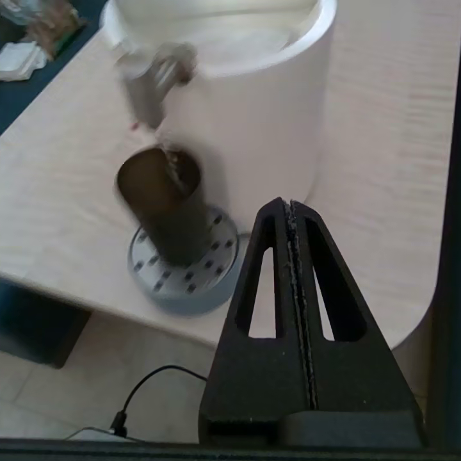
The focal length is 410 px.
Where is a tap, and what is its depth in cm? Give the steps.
Pixel: (154, 74)
Edges: (130, 105), (172, 43)
Size in the image = sqrt((172 - 130)^2 + (105 - 43)^2) = 75 px
Actual size: about 5.5 cm
Depth = focal length * actual size / size in the image = 410 * 5.5 / 75 = 30.1 cm
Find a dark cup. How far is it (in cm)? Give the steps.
Pixel: (160, 187)
Edges: (141, 151), (206, 250)
Size in the image = sqrt((206 - 141)^2 + (250 - 151)^2) = 118 px
Actual size: about 12.0 cm
Depth = focal length * actual size / size in the image = 410 * 12.0 / 118 = 41.7 cm
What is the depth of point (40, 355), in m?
1.047
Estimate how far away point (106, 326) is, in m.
1.247
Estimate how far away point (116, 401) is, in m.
1.128
